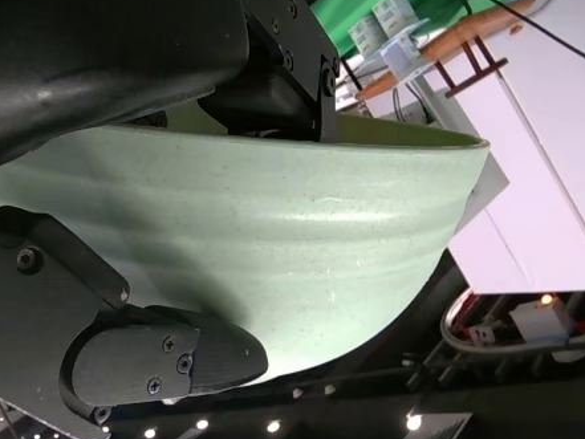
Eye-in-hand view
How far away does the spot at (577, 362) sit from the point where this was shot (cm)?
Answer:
The camera is 316.6 centimeters from the spot at (577, 362).
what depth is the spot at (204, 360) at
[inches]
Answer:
The spot at (204, 360) sits about 5.3 inches away.
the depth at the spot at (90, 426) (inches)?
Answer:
The spot at (90, 426) sits about 4.4 inches away.
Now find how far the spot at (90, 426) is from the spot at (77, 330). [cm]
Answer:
Close to 2.3 centimeters.
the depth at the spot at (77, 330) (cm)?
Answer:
The depth is 10.6 centimeters.
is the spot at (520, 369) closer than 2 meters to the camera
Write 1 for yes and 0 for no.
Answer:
0
